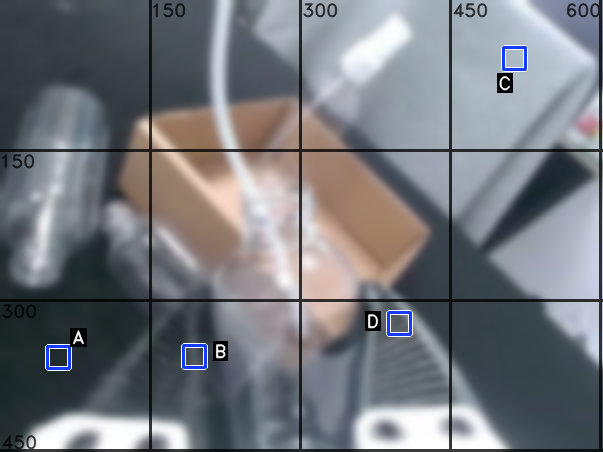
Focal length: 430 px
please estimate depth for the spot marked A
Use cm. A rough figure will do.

Close to 18 centimetres.

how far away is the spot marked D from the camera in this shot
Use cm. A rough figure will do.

Roughly 11 centimetres.

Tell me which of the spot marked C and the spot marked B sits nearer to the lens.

That would be the spot marked B.

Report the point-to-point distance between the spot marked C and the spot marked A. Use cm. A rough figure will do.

Around 48 centimetres, point to point.

